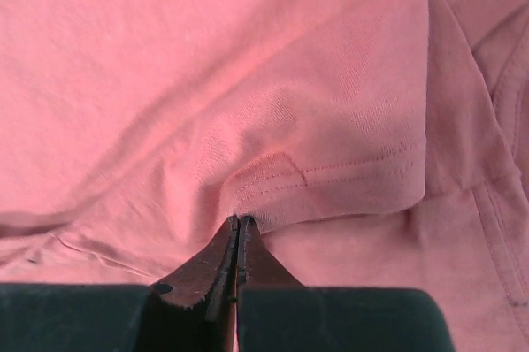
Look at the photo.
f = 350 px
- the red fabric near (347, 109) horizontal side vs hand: Right
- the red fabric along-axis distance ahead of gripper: 0.025 m
